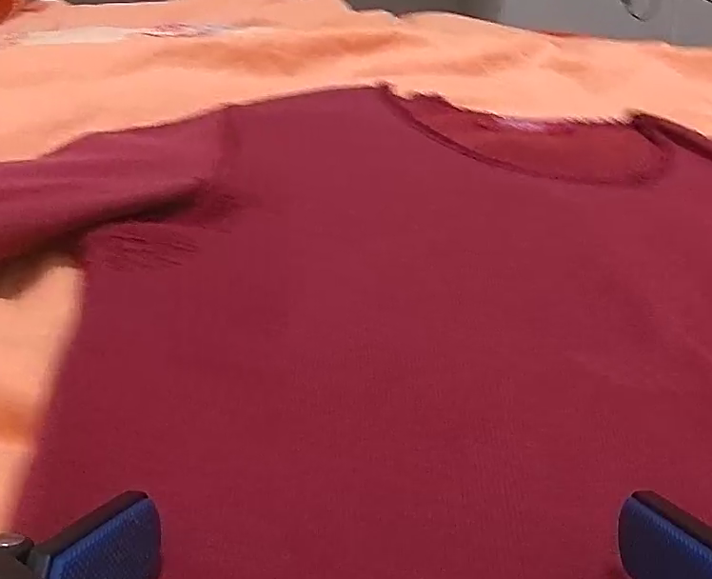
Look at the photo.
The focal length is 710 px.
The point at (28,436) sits 186 mm from the camera.
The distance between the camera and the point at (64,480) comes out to 166 mm.
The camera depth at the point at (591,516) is 175 mm.
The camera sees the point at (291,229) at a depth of 313 mm.
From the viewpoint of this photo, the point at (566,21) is 1691 mm away.
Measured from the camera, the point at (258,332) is 244 mm away.
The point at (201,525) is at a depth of 162 mm.
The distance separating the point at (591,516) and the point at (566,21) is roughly 1755 mm.
